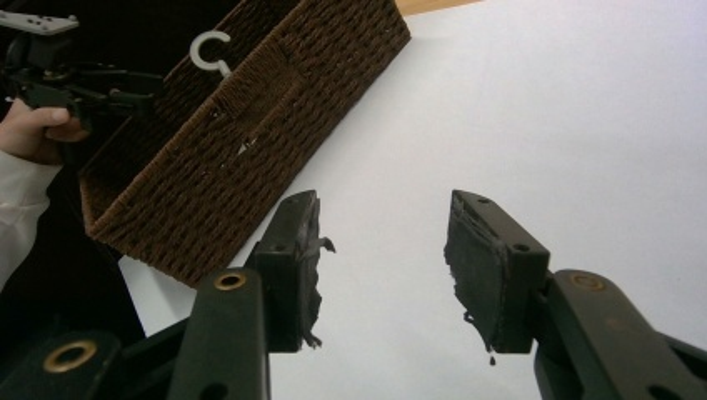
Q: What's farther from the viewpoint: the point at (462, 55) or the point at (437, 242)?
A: the point at (462, 55)
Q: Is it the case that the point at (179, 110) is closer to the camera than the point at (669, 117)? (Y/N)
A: N
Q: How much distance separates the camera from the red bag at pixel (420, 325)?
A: not in frame
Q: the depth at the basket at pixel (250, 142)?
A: 13.7 inches
